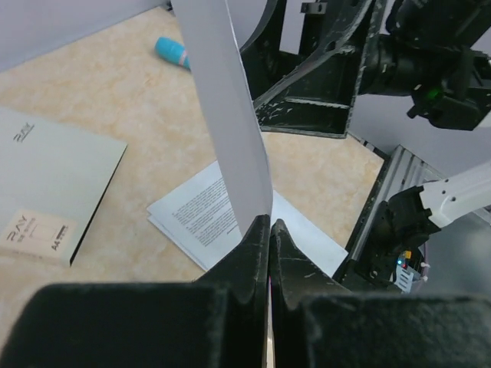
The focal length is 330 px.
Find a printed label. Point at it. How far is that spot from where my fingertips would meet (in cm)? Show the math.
Where the fingertips would meet: pixel (268, 227), depth ≈ 14.9 cm
Printed label: pixel (38, 233), depth ≈ 45.8 cm
Forward = object depth − fingertip depth = 45.8 − 14.9 = 30.9 cm
Right of the fingertips ≈ -32.1 cm
Down from the fingertips ≈ 5.0 cm
Straight-line distance = √(forward² + right² + down²) = √(30.9² + (-32.1)² + 5.0²) = 44.8 cm
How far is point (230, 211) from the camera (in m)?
0.60
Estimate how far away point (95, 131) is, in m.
0.60
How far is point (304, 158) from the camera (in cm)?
73.3
